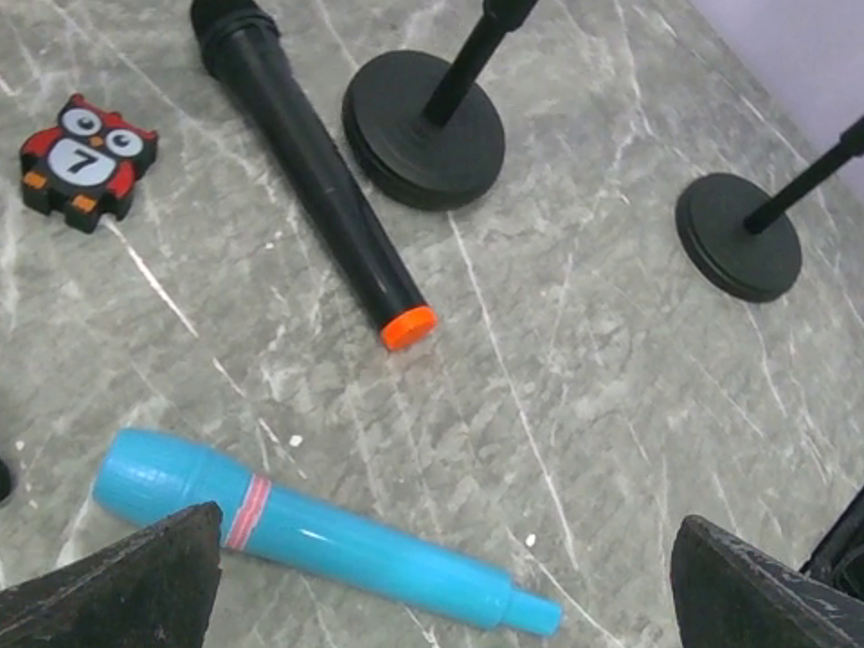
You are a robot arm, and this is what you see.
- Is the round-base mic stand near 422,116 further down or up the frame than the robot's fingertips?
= up
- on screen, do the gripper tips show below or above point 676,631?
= above
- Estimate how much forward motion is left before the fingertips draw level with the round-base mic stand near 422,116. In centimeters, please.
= 39.5
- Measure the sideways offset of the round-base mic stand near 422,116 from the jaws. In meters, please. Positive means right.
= -0.032
